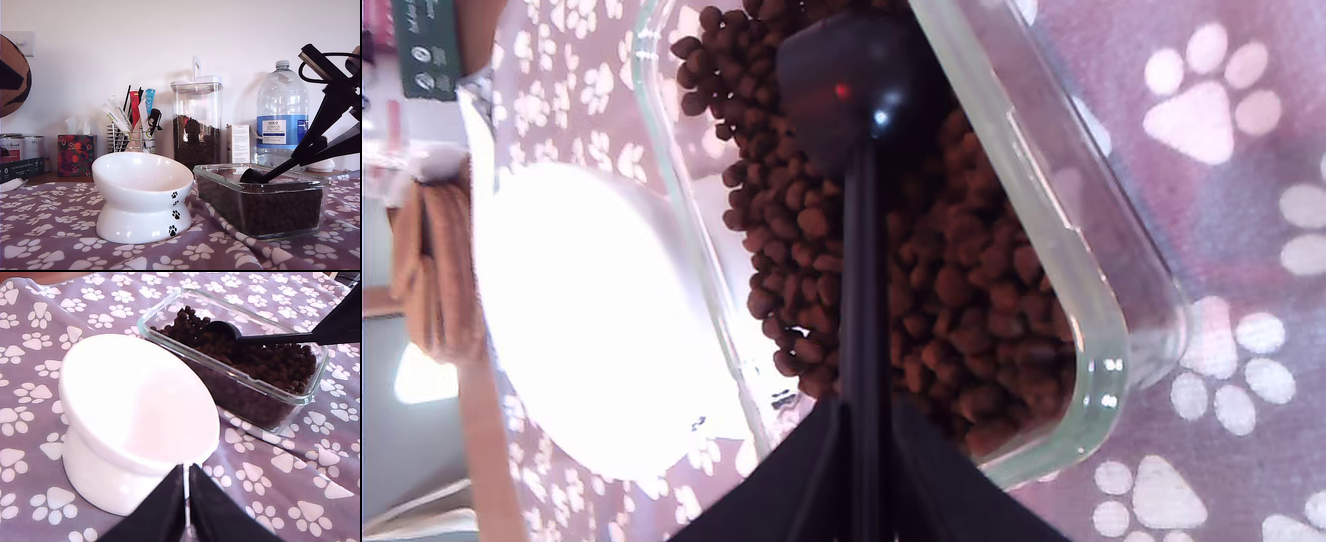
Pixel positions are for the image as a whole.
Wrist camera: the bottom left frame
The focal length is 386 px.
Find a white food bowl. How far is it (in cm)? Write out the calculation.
Position in the image: (137, 412)
Edge pixels: (61, 457), (189, 368)
Span in the image = √((189 - 61)² + (457 - 368)²) = 156 px
Real span ≈ 13.2 cm
Distance from the camera = focal length × real span / span in the image = 386 × 13.2 / 156 = 32.7 cm
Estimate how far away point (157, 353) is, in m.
0.342
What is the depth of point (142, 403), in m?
0.331
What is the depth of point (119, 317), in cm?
50.1
